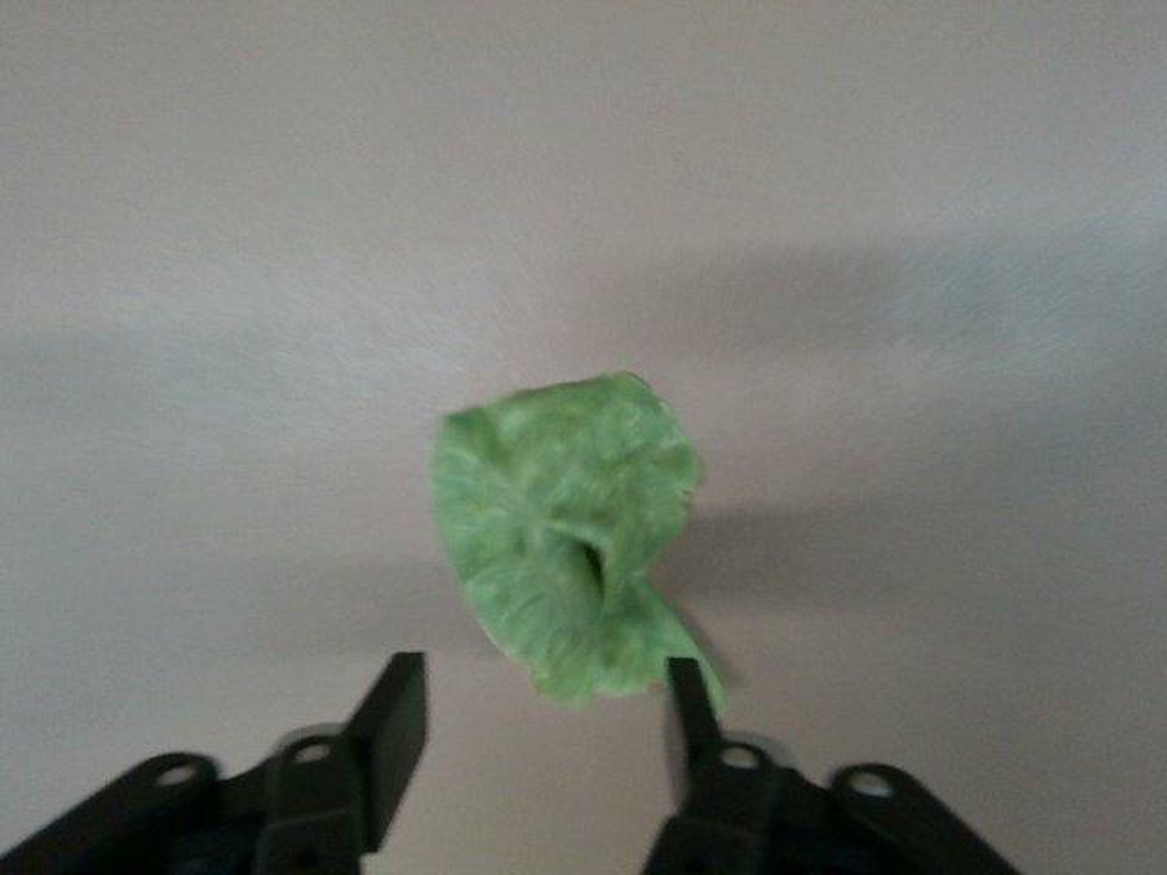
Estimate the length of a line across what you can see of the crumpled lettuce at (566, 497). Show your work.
True size ≈ 11.3 cm
Edges: (556, 385), (586, 699)
Apparent size = sqrt((586 - 556)^2 + (699 - 385)^2) = 315 px
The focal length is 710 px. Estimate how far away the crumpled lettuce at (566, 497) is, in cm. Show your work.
Distance from the camera = focal length * true size / apparent size = 710 * 11.3 / 315 = 25.5 cm
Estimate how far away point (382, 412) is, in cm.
24.5
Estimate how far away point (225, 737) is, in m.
0.269
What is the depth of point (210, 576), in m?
0.258
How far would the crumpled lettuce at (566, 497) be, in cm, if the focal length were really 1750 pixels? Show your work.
Distance from the camera = focal length * true size / apparent size = 1750 * 11.3 / 315 = 62.8 cm
